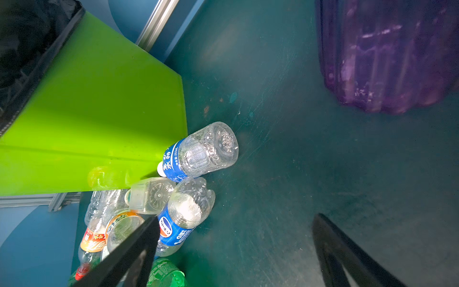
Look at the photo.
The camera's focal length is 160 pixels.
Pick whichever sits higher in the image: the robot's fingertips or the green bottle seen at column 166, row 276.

the robot's fingertips

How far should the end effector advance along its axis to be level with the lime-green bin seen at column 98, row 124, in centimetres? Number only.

13.8

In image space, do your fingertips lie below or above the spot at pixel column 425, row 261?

above

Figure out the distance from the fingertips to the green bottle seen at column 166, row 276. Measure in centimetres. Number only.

23.0

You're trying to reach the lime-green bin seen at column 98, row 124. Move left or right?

left

